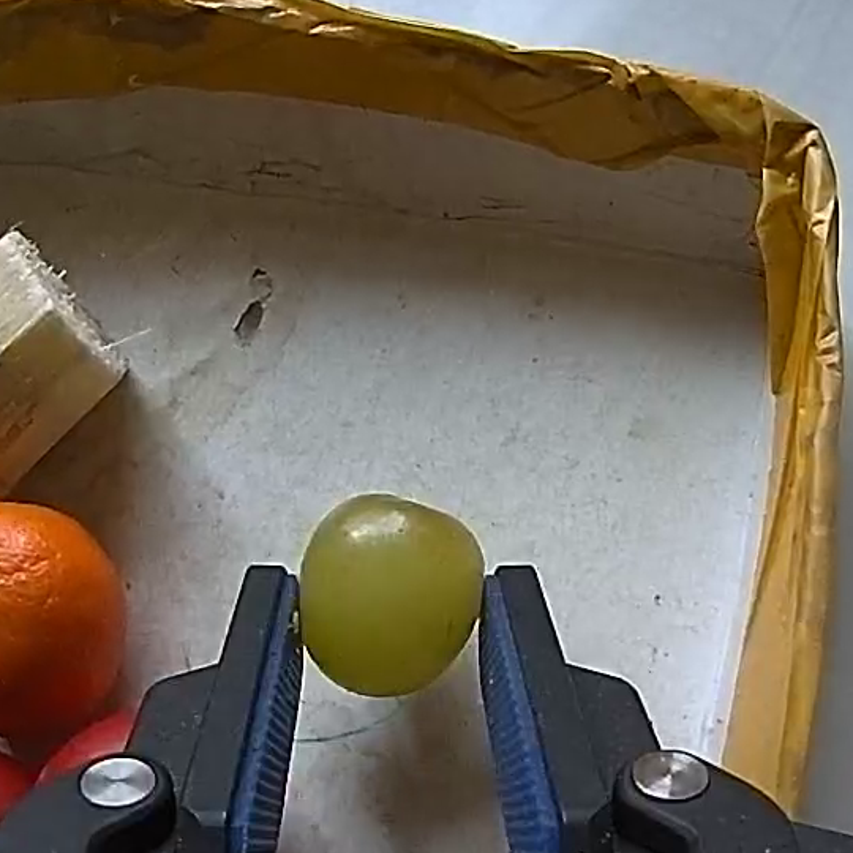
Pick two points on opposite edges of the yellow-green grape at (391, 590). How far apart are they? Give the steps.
Physical span ≈ 2.5 cm
Endpoints: (391, 496), (391, 695)
Span in pixels = 695 - 496 = 199 px
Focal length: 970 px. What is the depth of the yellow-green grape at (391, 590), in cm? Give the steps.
Depth = focal length × physical span / span in pixels = 970 × 2.5 / 199 = 12.2 cm
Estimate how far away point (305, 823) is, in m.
0.125
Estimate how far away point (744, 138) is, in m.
0.124
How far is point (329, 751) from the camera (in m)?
0.130
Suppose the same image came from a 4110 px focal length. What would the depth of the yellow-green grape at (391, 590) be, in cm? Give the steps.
Depth = focal length × physical span / span in pixels = 4110 × 2.5 / 199 = 51.6 cm
